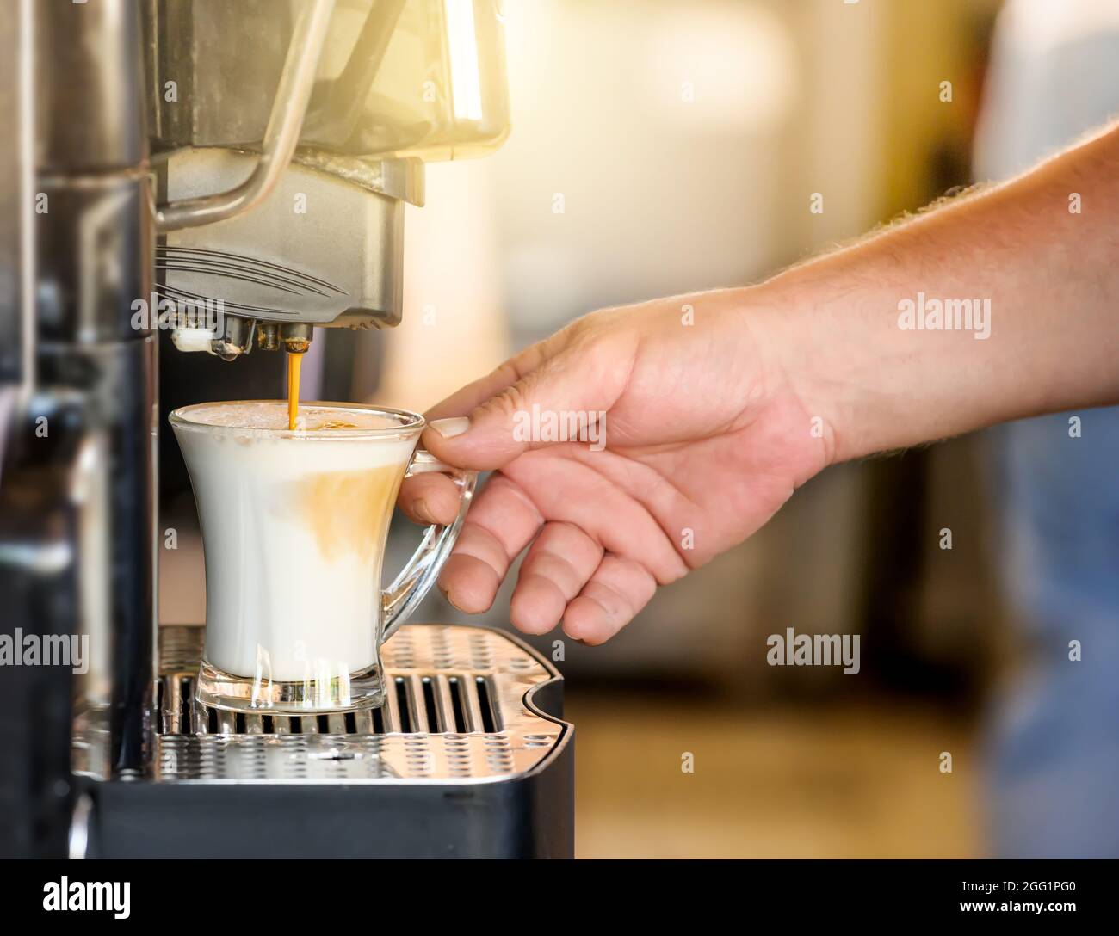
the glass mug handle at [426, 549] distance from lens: 70.7 cm
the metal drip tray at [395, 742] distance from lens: 63.3 cm
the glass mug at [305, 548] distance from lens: 65.7 cm
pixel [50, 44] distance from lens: 55.9 cm
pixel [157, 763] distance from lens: 60.2 cm
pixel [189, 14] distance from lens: 61.8 cm
